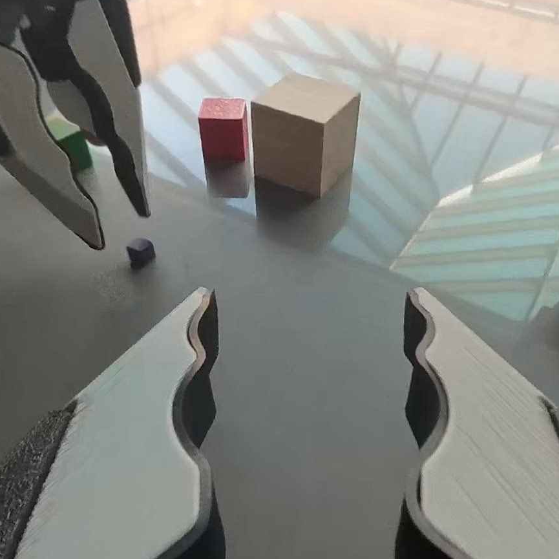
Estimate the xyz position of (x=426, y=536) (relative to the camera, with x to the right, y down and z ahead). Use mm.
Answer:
(20, 35, 65)

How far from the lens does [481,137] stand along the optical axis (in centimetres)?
40.2

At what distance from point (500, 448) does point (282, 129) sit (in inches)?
10.90

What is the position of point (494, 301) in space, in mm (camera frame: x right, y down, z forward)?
(118, 14, 275)

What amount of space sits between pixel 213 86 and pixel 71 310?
263 mm

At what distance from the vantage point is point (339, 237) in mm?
315

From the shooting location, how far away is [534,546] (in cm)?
6.3

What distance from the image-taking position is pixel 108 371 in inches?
4.03

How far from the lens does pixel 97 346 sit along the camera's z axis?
0.255 metres

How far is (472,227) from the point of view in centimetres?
32.2

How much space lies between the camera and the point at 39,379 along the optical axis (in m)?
0.241

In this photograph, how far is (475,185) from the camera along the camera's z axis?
0.356m

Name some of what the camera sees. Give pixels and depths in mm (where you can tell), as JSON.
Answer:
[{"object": "small green block", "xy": [75, 145]}, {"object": "red cube", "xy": [224, 129], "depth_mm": 362}, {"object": "larger plain wooden cube", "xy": [304, 134], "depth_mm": 321}]
